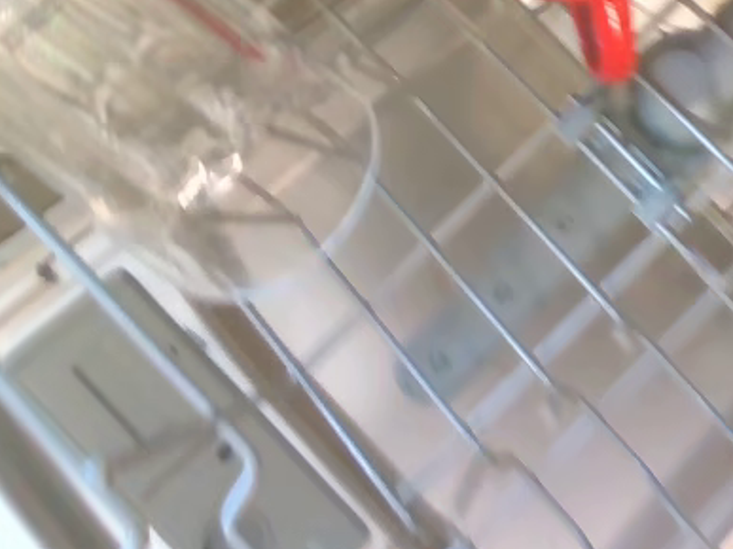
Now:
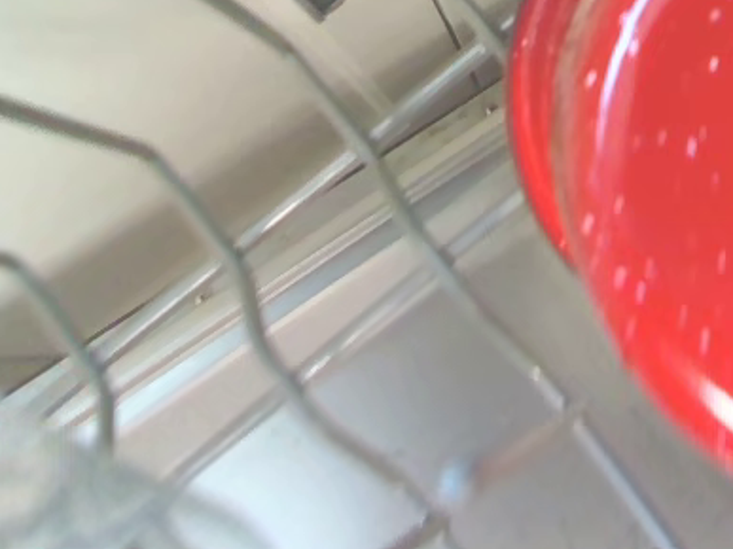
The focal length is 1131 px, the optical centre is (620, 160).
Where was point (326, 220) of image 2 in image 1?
[315, 37]
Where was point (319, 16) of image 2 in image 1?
out of view
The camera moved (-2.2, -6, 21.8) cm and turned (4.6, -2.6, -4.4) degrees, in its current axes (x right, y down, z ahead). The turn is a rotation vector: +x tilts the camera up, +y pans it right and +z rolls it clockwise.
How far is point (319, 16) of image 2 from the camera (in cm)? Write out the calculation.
Same point in image 1: out of view, so can't triangulate
Estimated depth ≈ 27.2 cm
